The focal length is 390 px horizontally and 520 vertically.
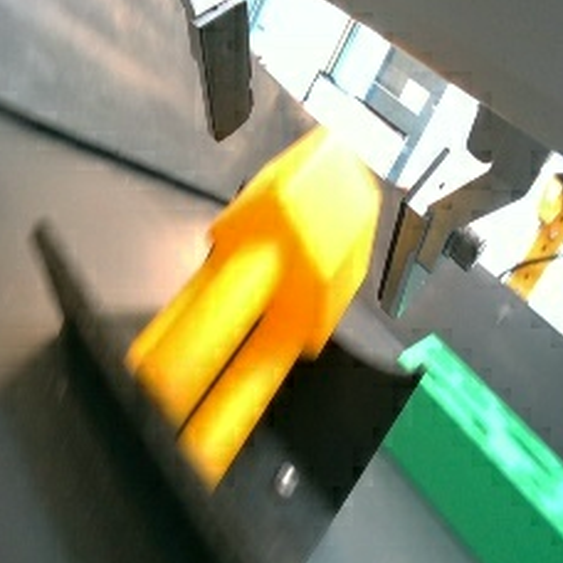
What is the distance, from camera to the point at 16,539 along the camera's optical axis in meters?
0.103

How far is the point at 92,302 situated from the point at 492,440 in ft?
0.924

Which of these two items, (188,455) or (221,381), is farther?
(221,381)

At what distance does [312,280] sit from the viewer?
0.455 feet

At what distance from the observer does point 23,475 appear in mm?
115

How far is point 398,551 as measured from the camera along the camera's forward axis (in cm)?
20.8

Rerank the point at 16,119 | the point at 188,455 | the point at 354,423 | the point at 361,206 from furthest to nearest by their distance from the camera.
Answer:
the point at 16,119 > the point at 354,423 > the point at 361,206 > the point at 188,455

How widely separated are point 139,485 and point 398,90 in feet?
10.891

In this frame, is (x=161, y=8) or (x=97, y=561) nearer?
(x=97, y=561)

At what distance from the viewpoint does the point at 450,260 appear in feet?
1.865

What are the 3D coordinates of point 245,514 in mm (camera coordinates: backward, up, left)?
(-148, -67, 14)

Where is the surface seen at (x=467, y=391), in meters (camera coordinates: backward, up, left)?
(-0.363, -0.078, -0.177)

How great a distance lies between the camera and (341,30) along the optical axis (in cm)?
314.0

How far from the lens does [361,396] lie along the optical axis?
0.178 metres

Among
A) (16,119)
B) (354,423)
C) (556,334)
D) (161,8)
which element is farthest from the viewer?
(556,334)

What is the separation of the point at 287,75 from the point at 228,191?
3092 mm

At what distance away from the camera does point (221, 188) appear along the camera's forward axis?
485 mm

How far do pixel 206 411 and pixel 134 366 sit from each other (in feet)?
0.107

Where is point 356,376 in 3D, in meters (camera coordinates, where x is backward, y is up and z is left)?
(-0.180, -0.033, -0.035)

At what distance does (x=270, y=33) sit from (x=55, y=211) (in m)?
3.597

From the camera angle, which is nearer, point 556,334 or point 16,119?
point 16,119

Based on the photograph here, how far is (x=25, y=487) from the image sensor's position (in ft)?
0.370

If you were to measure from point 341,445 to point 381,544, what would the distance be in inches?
2.22
